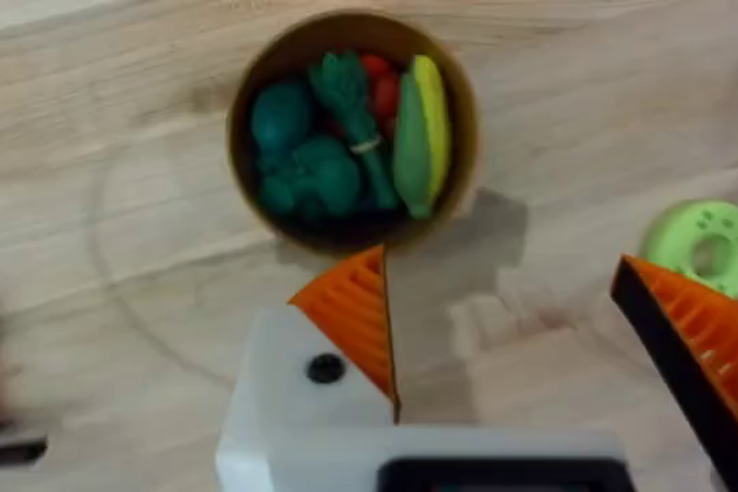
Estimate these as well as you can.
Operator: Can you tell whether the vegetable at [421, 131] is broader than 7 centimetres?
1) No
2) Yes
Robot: 1
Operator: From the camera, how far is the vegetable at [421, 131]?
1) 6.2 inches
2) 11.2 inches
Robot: 2
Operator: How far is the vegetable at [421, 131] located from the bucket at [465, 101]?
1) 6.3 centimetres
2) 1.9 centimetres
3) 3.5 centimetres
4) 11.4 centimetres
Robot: 3
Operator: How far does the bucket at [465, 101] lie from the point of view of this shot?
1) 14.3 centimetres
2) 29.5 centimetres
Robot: 2
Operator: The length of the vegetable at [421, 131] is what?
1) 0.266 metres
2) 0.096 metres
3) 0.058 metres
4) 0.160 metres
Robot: 2
